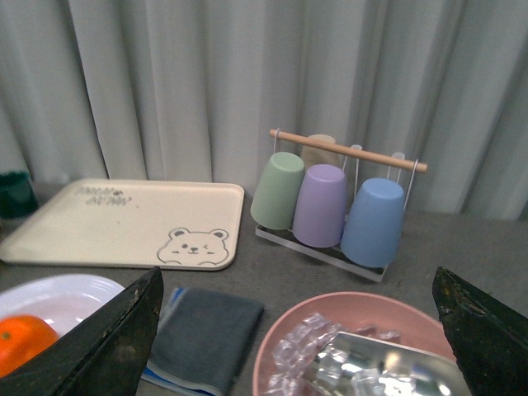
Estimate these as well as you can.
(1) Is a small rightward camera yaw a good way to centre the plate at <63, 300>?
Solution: no
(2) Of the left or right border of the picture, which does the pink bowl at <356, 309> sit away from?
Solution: left
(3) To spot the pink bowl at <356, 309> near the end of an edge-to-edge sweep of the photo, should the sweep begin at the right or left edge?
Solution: left
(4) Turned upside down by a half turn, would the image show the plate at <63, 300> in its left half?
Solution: no
